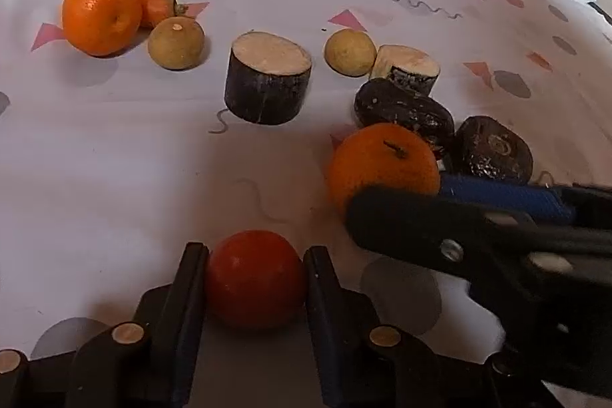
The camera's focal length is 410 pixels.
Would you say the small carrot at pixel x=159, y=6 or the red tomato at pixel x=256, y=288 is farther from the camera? small carrot
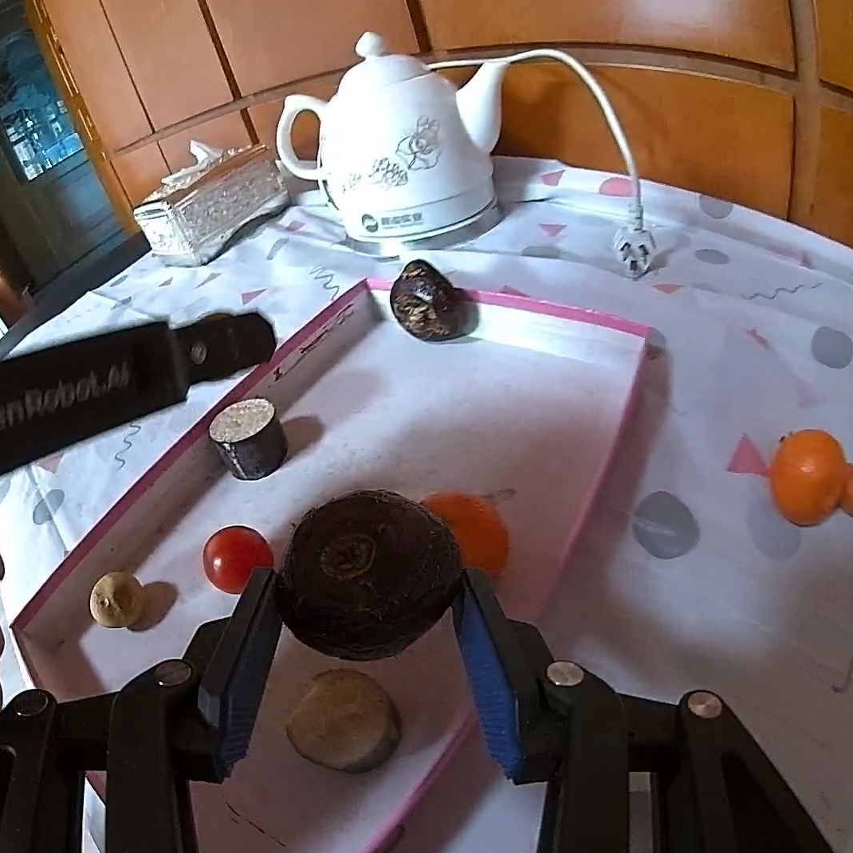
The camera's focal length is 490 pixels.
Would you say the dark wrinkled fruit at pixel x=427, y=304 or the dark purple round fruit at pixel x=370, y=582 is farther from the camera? dark wrinkled fruit
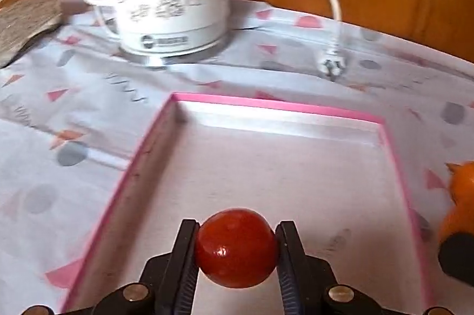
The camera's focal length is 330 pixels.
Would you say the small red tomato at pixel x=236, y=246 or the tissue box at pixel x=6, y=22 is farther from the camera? tissue box
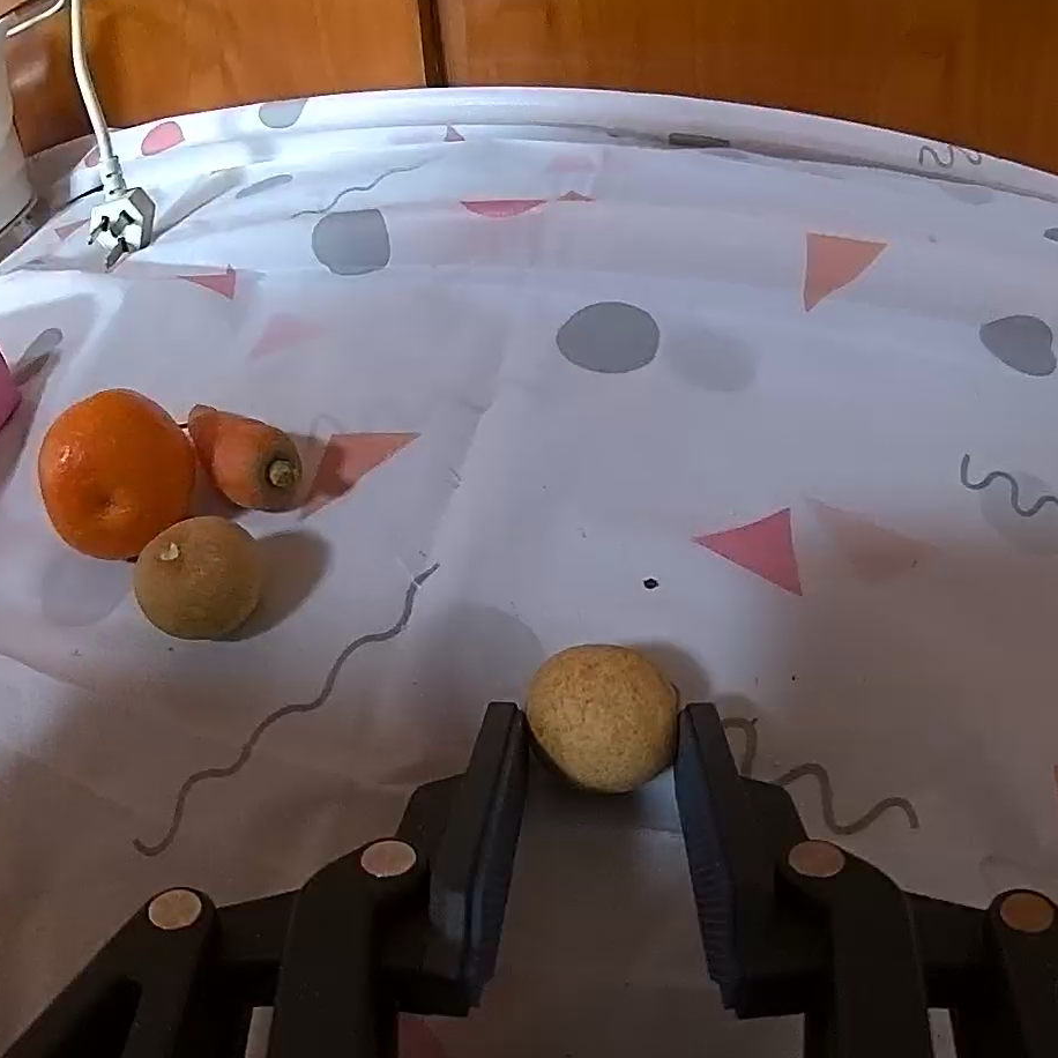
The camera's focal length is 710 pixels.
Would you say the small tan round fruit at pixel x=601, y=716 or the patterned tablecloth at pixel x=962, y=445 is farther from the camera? patterned tablecloth
